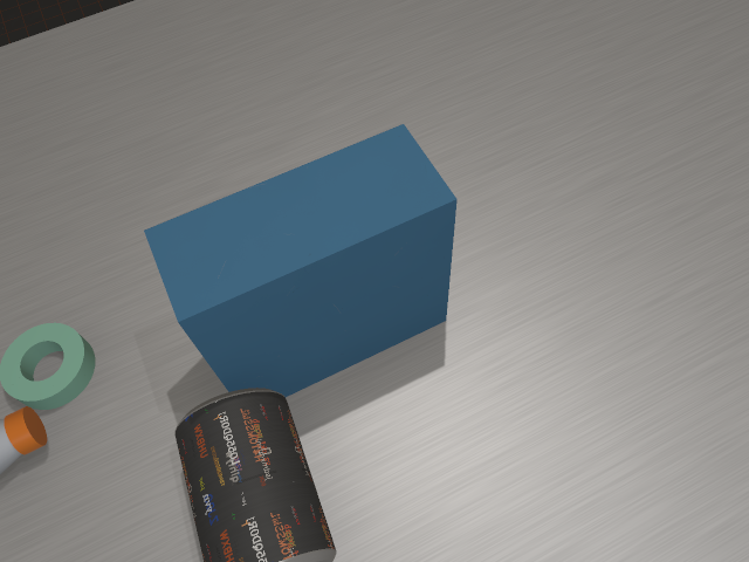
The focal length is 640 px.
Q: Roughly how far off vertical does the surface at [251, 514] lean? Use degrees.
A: about 88 degrees
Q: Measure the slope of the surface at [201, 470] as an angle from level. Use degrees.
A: about 34 degrees
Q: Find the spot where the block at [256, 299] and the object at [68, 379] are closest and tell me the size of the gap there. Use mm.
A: about 93mm
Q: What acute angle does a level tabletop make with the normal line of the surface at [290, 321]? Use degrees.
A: about 0 degrees
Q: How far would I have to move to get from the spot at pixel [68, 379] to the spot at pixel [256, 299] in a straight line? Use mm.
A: about 206mm
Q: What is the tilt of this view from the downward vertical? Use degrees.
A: about 30 degrees
